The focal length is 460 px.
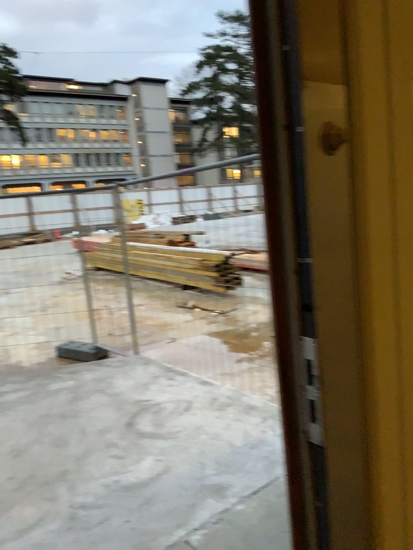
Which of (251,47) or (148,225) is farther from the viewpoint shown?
(148,225)

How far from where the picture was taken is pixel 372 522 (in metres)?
1.15

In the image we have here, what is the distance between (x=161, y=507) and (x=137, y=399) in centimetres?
133

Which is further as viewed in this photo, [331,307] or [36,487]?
[36,487]

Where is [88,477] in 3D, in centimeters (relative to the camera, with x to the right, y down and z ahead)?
(-63, 112, 245)

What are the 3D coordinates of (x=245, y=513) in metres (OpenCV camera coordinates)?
(0.17, 1.07, 1.99)

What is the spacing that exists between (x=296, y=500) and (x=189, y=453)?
170 centimetres

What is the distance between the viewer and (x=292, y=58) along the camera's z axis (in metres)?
0.82

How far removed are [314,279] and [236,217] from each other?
2.31m

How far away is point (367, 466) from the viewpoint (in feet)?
3.49

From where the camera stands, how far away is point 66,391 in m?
3.75

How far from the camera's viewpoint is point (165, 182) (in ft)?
12.1

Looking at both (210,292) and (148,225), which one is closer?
(210,292)

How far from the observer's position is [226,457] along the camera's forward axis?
2.47 metres

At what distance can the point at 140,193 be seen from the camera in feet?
13.2

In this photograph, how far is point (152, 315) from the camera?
14.0 feet

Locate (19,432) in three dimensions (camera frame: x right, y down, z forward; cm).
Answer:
(-127, 111, 311)

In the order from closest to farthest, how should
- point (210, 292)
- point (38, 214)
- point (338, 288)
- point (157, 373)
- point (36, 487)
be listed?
point (338, 288)
point (36, 487)
point (210, 292)
point (157, 373)
point (38, 214)

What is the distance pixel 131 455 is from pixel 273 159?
2.24 meters

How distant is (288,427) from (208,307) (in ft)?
8.62

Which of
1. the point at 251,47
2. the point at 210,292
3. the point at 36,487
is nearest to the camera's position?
the point at 251,47

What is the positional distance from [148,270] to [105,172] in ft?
3.17

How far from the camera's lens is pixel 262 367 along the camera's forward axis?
3570 mm
